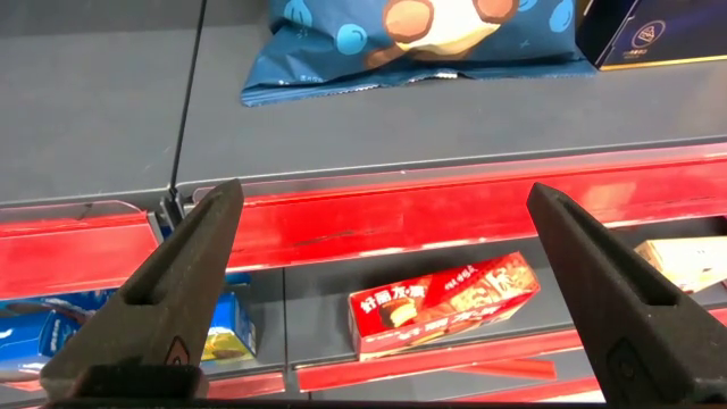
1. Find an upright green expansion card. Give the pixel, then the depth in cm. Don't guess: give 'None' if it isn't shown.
None
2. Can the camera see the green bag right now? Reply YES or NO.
NO
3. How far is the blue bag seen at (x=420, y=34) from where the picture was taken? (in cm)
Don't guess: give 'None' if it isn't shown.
17.9 centimeters
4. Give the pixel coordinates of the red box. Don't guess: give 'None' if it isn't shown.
(x=449, y=299)
